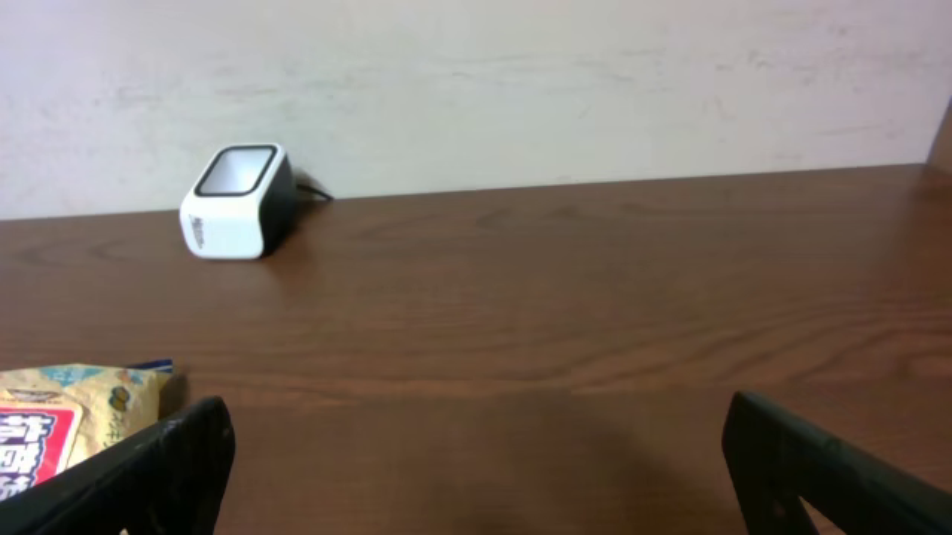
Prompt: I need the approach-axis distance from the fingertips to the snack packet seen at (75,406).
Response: about 12.8 cm

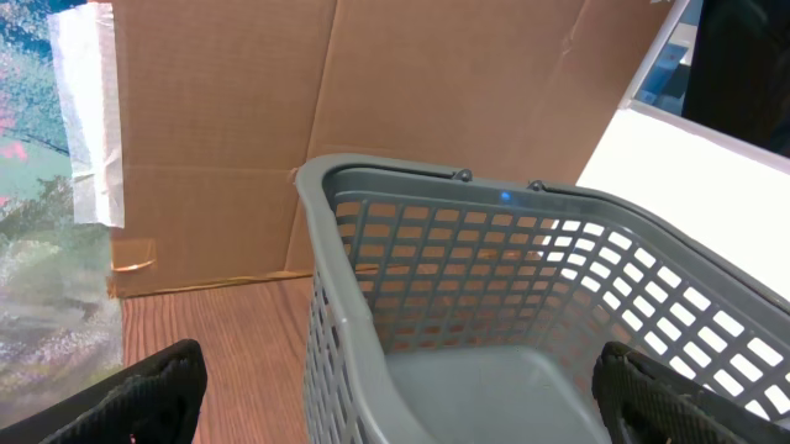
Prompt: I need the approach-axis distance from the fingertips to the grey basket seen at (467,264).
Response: about 31.0 cm

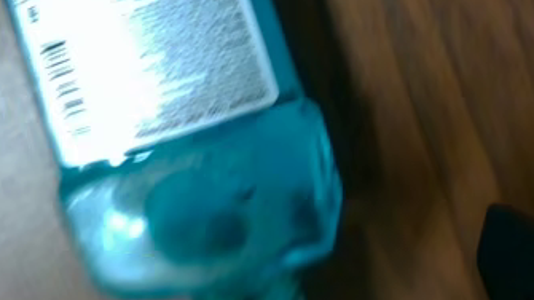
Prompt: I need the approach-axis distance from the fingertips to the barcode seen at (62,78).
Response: about 4.3 cm

